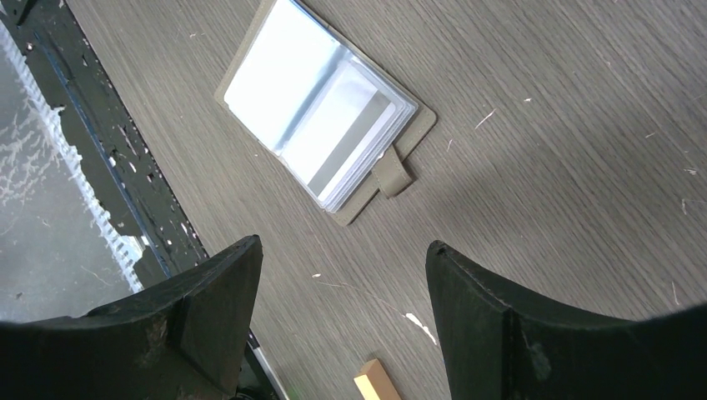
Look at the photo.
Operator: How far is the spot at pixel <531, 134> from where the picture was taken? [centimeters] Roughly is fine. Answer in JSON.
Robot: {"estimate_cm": 21}
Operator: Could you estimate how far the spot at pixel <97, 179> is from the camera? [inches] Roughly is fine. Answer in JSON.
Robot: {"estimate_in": 16}
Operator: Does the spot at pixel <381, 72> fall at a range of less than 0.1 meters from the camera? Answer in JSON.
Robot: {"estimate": false}
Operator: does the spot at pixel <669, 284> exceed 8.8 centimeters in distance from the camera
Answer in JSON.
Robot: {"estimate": true}
